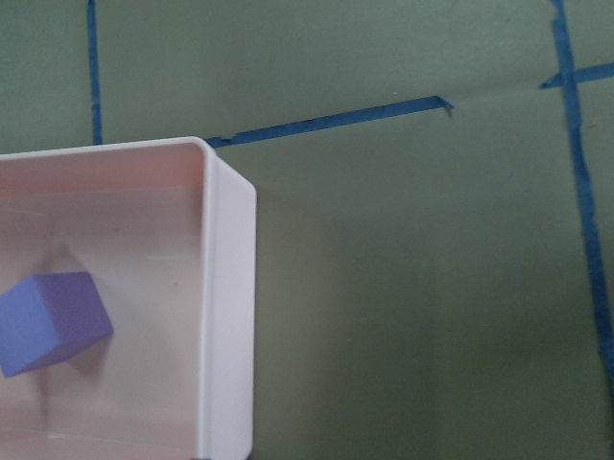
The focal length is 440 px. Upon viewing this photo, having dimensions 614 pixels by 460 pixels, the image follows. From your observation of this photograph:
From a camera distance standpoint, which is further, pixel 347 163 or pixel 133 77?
pixel 133 77

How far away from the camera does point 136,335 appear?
15.08 inches

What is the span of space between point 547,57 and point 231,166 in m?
0.255

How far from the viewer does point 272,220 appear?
0.363m

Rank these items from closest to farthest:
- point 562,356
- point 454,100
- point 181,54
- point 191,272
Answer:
point 562,356 → point 454,100 → point 191,272 → point 181,54

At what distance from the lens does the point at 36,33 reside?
44.8cm

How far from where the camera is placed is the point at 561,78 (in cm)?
31.4

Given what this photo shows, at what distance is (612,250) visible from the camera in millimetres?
298

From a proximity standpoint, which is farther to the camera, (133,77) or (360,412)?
(133,77)

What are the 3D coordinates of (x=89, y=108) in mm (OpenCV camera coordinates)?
(-208, -115, 424)

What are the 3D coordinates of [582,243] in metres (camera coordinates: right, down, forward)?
(0.189, 0.011, 0.303)

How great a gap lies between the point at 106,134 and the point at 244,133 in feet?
0.463

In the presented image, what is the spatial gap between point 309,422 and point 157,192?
23.1cm

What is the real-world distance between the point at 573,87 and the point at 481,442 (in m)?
0.259

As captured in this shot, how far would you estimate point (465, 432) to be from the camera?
0.314m

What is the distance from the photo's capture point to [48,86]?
0.440 metres

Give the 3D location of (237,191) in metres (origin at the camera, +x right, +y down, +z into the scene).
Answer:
(-0.051, -0.027, 0.326)

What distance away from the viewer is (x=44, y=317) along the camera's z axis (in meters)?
0.336

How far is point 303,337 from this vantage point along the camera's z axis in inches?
13.77

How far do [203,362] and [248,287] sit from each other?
0.305 ft

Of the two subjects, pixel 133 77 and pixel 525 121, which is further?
pixel 133 77

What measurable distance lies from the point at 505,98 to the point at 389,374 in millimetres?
221

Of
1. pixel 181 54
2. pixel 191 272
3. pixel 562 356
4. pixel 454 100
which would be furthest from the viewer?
pixel 181 54
